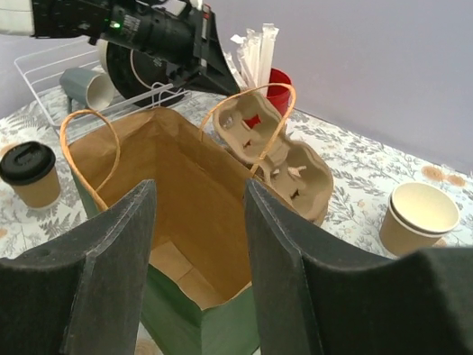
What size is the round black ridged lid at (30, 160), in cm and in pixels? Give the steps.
Physical size: about 8.9 cm
Opposite edges: (0, 176), (52, 150)
Size in the image = sqrt((52 - 0)^2 + (176 - 150)^2) = 58 px
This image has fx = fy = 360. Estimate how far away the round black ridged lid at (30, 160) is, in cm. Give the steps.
Distance from the camera = focal length * physical size / size in the image = 360 * 8.9 / 58 = 55.2 cm
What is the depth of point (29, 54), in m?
0.859
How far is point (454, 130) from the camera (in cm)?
65.9
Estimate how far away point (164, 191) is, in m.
0.481
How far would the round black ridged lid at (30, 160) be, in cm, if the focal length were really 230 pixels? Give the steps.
Distance from the camera = focal length * physical size / size in the image = 230 * 8.9 / 58 = 35.3 cm
